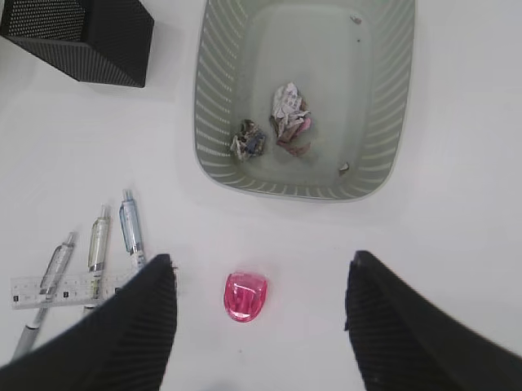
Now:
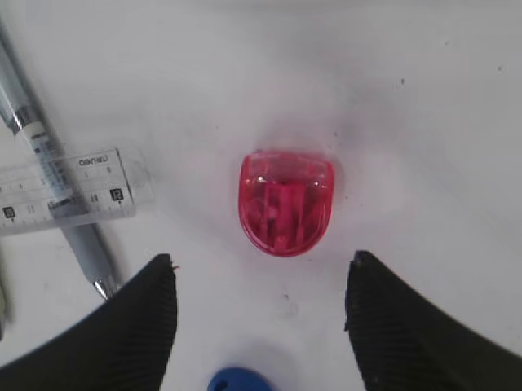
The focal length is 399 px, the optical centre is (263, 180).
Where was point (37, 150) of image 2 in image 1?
[138, 262]
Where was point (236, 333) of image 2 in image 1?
[212, 373]
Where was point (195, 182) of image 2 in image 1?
[205, 285]
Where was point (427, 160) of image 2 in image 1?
[308, 284]
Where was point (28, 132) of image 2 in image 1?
[137, 254]
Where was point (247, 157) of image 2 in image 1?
[230, 274]
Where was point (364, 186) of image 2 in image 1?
[281, 294]
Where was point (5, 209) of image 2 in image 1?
[115, 289]
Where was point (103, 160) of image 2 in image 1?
hidden
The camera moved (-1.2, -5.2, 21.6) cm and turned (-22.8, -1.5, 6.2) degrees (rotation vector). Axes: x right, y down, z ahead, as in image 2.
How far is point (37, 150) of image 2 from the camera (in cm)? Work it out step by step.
Same point in image 1: (138, 262)
Lens distortion: small
Without the rotation = (138, 262) rotated by (22.8, 1.5, -6.2) degrees = (151, 114)
Disparity in x = 151 - 37 = 114 px
Pixels from centre = 151 - 263 = -112 px
Depth = (focal length · move right - pixels from centre · move ahead) / disparity = (399 · (-1.2) - (-112) · 21.6) / 114 = (-478.8 - (-2419.2)) / 114 = 1940.4 / 114 = 17.0 cm
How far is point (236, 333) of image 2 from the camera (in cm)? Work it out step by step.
Same point in image 1: (212, 373)
Lens distortion: small
Without the rotation = (212, 373) rotated by (22.8, 1.5, -6.2) degrees = (238, 204)
Disparity in y = 204 - 333 = -129 px
Pixels from centre = 204 - 180 = 24 px
Depth = (focal length · move down - pixels from centre · move ahead) / disparity = (399 · (-5.2) - 24 · 21.6) / (-129) = (-2074.8 - 518.4) / (-129) = -2593.2 / (-129) = 20.1 cm
